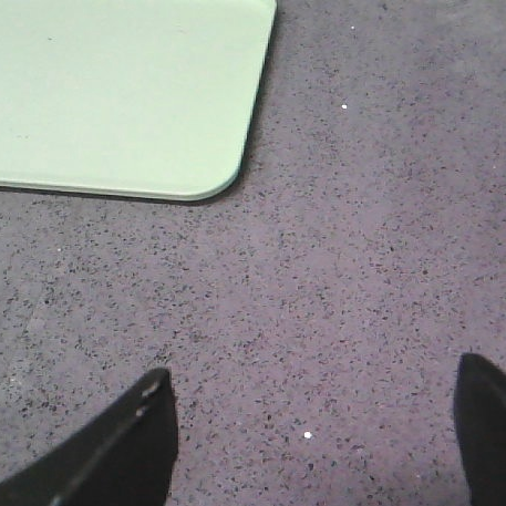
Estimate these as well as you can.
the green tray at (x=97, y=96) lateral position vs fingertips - 7 in left.
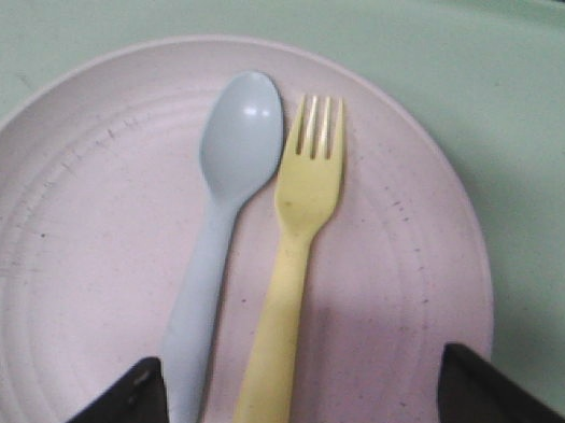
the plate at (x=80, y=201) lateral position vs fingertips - 4 in left.
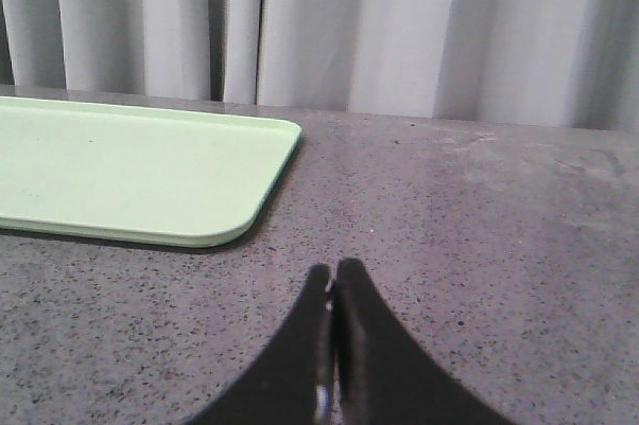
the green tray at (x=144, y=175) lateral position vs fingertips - 6 in left.
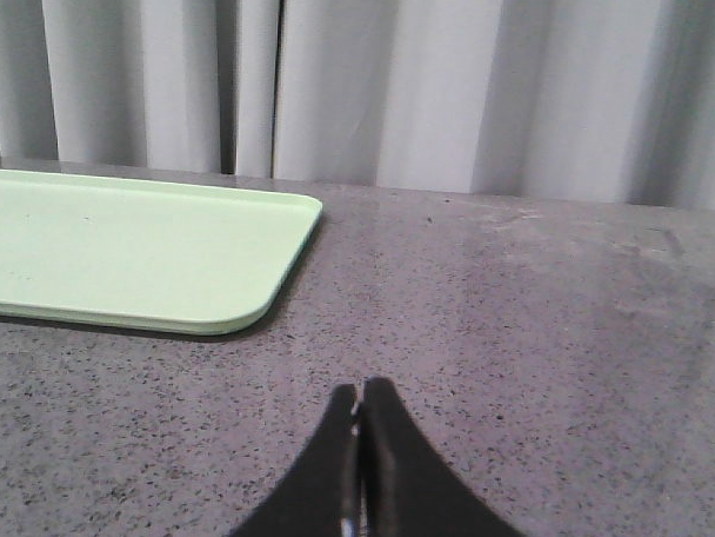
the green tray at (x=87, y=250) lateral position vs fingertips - 8 in left.
